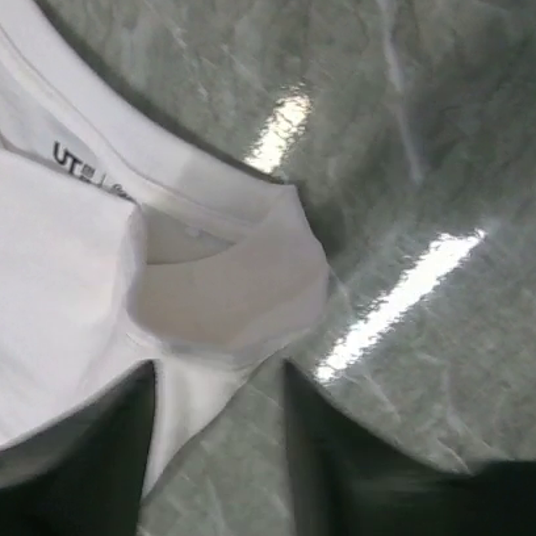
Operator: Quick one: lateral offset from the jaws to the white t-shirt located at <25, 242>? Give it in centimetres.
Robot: Left: 10.0 cm.
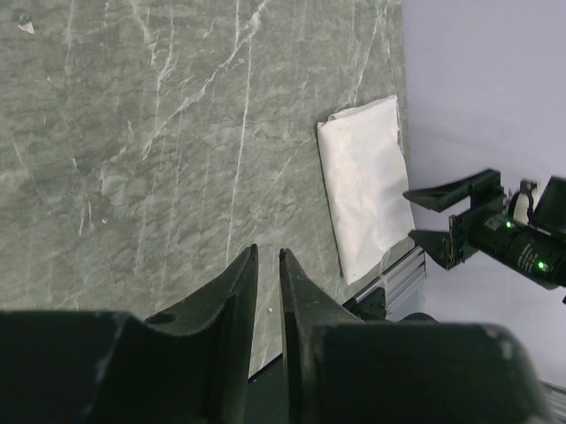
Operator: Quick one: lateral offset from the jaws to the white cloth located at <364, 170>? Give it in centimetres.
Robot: Right: 13.3 cm.
